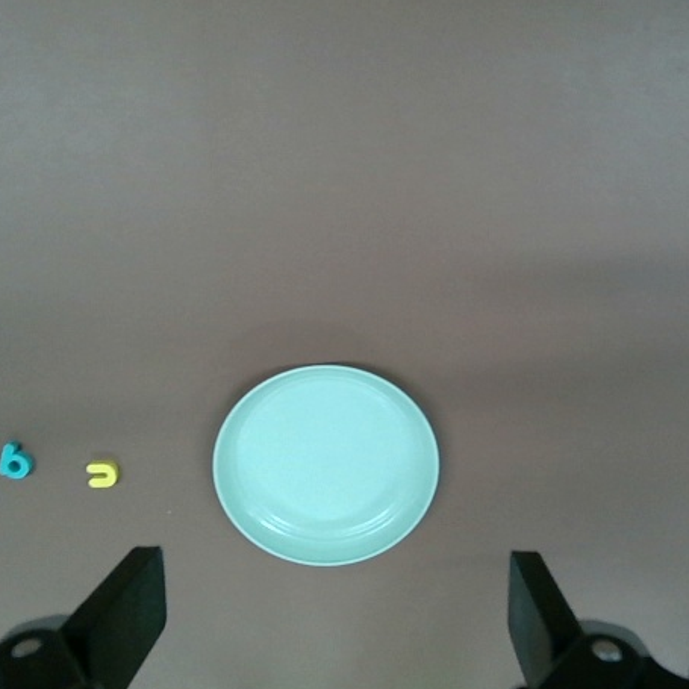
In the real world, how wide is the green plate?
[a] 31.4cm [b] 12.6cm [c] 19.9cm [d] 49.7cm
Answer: [c] 19.9cm
